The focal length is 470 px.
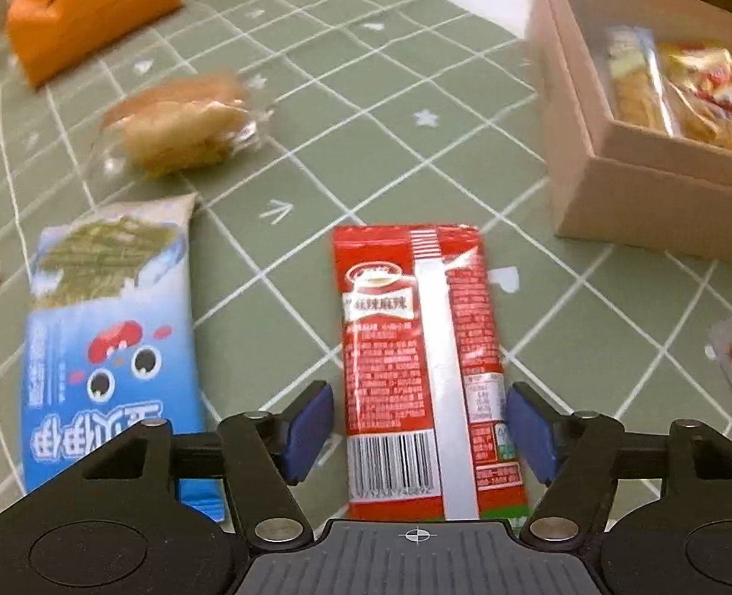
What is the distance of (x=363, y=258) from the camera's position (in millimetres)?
191

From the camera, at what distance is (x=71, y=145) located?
0.837 feet

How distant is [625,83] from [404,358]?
0.700 feet

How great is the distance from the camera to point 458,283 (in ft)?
0.603

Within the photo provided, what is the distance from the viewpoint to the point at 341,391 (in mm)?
173

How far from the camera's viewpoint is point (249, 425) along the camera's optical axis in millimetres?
96

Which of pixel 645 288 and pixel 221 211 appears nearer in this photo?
pixel 645 288

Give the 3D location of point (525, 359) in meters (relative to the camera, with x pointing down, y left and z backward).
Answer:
(0.025, -0.062, -0.176)

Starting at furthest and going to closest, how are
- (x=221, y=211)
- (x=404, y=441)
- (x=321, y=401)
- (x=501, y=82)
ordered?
(x=501, y=82) > (x=221, y=211) > (x=404, y=441) > (x=321, y=401)

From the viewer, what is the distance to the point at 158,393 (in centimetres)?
16.1

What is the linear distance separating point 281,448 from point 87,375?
11.3cm

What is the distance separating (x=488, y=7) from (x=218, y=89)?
0.237 meters

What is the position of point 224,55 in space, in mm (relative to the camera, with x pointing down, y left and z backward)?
(-169, 104, -290)

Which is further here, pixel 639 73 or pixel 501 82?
pixel 501 82

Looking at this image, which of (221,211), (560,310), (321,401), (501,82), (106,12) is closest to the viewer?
(321,401)

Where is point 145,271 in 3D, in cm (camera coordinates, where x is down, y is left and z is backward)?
(-1.0, 9.4, -18.4)

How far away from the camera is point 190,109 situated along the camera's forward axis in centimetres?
20.1

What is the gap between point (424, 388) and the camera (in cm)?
16.4

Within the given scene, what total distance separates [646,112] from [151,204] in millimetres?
259

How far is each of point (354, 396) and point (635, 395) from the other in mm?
113

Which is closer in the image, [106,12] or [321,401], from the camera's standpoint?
[321,401]

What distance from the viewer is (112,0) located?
29.0 centimetres

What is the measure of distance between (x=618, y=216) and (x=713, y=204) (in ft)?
0.153
